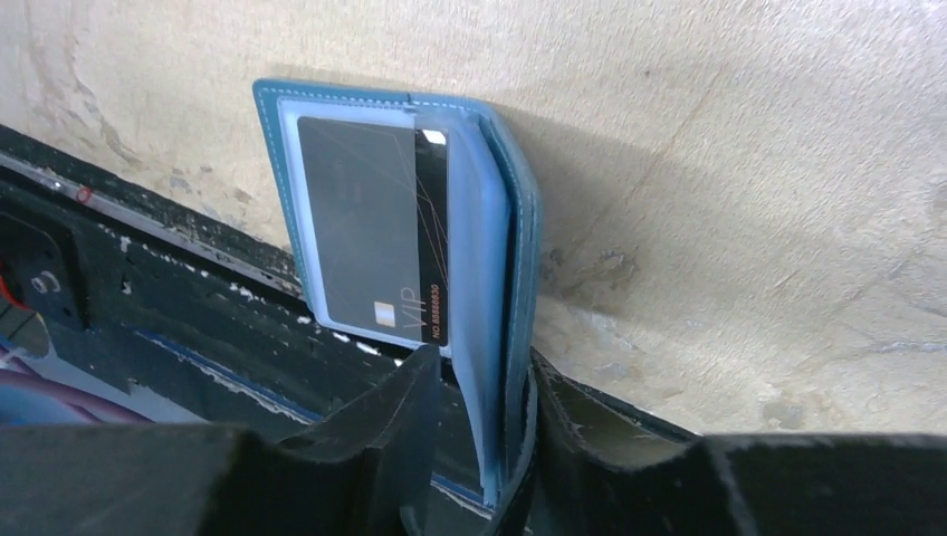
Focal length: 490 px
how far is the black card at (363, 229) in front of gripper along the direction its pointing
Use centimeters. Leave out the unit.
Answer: 5.0
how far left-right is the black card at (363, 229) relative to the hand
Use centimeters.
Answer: 4.1 left
